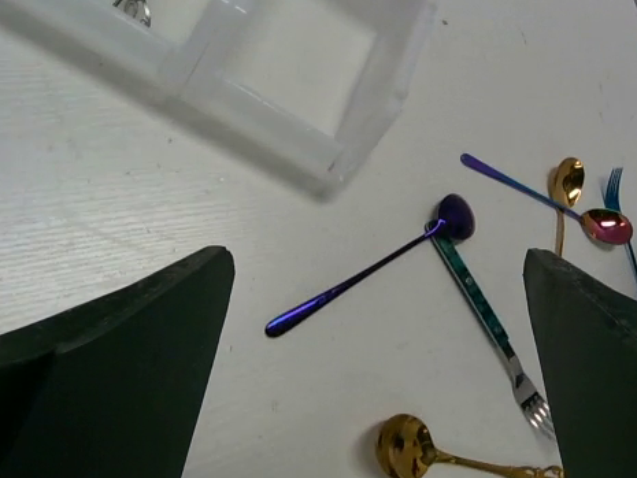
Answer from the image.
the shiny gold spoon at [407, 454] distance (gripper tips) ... 24.5 cm
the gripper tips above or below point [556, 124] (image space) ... below
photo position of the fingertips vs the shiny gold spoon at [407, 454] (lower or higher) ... higher
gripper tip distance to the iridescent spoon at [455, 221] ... 29.6 cm
